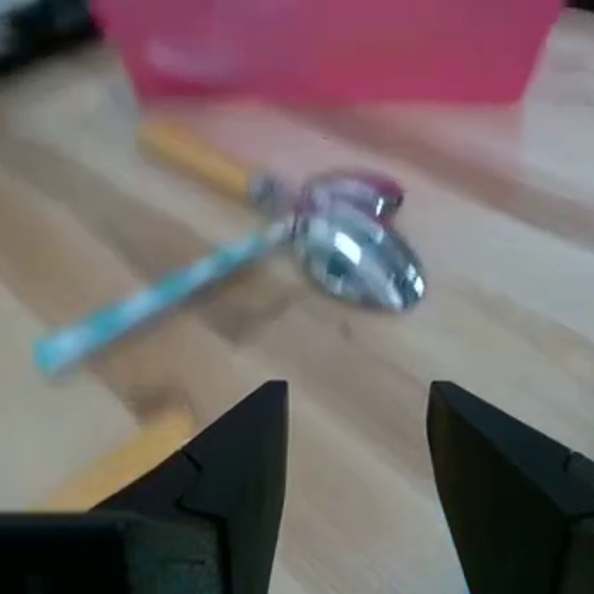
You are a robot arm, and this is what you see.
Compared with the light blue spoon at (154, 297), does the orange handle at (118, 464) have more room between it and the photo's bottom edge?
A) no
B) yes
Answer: A
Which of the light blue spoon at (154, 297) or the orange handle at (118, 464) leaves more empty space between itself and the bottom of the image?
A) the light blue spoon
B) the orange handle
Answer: A
